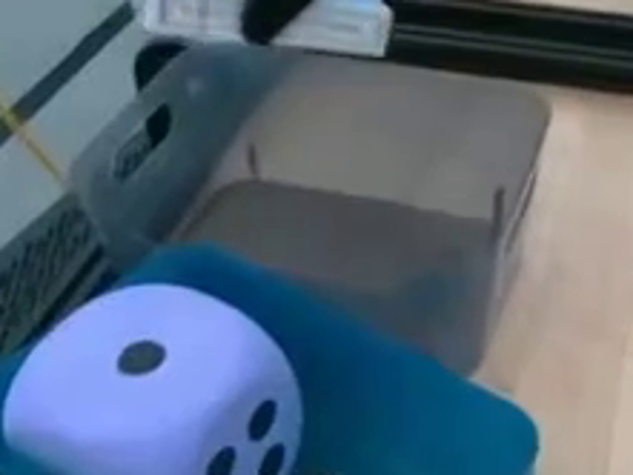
In the real scene, point (411, 201) and point (32, 193) are separated by 165.6 cm, point to point.
Comparing point (279, 301) with point (448, 135), the nearer to the camera is point (279, 301).
For point (127, 364) versus point (93, 250), the deeper object is point (93, 250).
How much farther point (411, 201) is than point (156, 413) from the camera: 20.4 cm.
A straight line from point (279, 301) to point (93, 250) would be 13.2 cm long.
